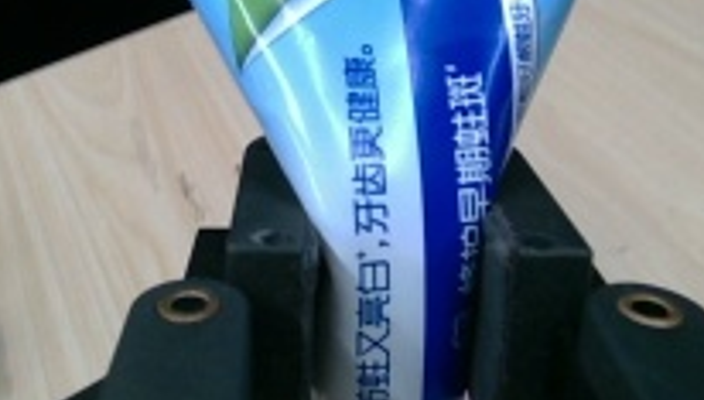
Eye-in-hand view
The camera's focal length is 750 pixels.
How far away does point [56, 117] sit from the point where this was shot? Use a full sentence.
From the lens, point [56, 117] is about 35.0 centimetres away.
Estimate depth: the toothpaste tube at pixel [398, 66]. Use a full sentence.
The toothpaste tube at pixel [398, 66] has a depth from the camera of 8.0 centimetres.
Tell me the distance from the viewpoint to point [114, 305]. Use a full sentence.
Seen from the camera, point [114, 305] lies at a depth of 28.3 centimetres.
